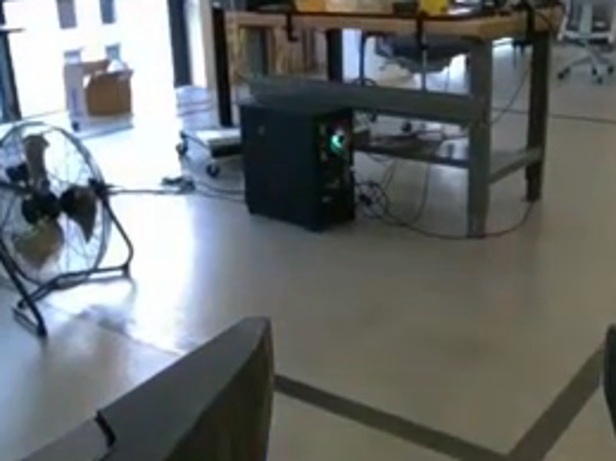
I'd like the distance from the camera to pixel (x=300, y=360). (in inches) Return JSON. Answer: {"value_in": 64.4}
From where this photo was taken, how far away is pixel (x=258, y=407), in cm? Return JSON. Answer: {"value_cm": 9.6}
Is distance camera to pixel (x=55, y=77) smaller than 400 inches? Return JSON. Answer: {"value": true}
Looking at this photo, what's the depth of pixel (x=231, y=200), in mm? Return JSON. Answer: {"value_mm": 2611}
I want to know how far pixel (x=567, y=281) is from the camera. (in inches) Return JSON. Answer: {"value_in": 72.2}
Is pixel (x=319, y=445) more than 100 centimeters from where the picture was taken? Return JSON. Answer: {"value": true}
